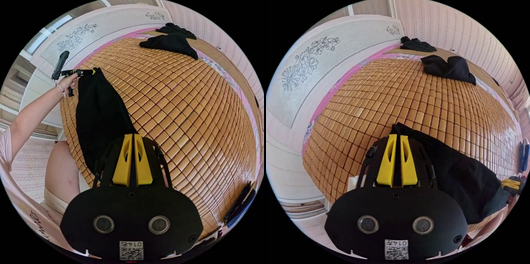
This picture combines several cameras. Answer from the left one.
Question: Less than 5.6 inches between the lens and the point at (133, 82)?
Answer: No.

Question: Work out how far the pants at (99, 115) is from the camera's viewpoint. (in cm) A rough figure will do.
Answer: 24 centimetres.

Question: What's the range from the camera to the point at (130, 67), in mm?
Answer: 262 millimetres.

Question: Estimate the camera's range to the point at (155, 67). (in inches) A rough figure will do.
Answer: 9 inches.

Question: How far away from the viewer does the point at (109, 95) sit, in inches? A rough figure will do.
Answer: 10 inches.

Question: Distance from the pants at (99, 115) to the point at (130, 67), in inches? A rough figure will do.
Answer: 10 inches.

